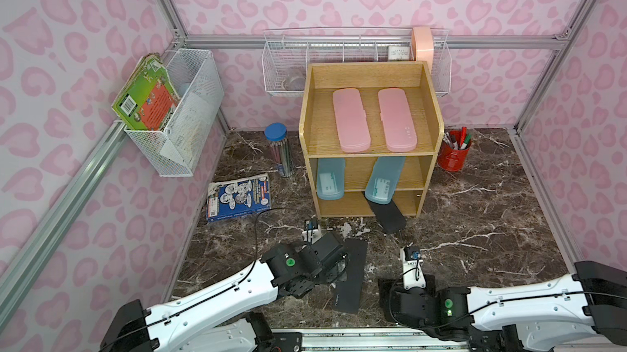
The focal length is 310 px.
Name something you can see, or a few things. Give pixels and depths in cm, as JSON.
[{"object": "wooden three-tier shelf", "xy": [371, 134], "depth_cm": 77.7}, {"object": "red pen cup", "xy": [453, 150], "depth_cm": 103.3}]
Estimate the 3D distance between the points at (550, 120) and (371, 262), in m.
0.808
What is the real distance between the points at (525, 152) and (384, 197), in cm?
70.5
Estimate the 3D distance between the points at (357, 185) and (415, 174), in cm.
17.1
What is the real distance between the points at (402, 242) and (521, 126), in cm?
72.3
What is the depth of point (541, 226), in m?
0.960
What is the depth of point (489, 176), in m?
1.086
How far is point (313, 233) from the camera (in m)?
0.716
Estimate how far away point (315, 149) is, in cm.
74.8
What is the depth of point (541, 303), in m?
0.471
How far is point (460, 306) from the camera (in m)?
0.551
